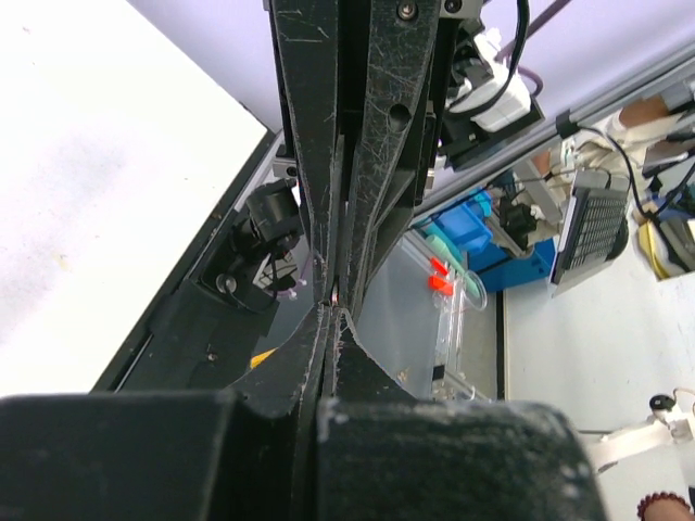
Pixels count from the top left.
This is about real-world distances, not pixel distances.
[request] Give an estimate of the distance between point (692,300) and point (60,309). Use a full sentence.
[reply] Point (692,300) and point (60,309) are 2583 mm apart.
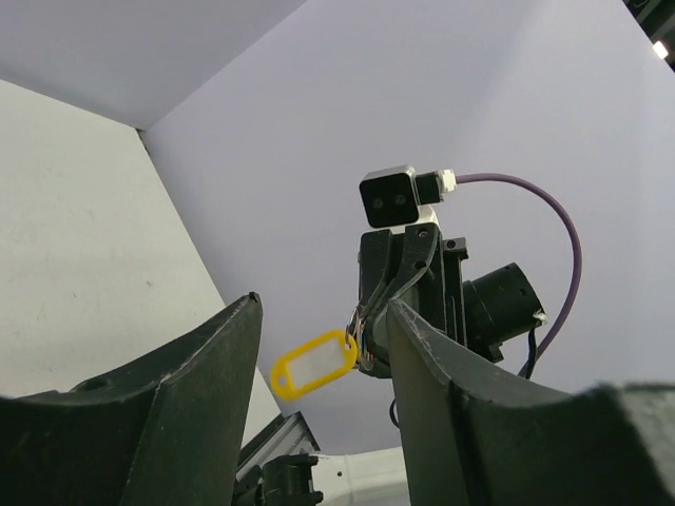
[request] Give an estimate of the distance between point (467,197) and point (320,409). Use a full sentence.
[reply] Point (467,197) and point (320,409) are 524 mm apart.
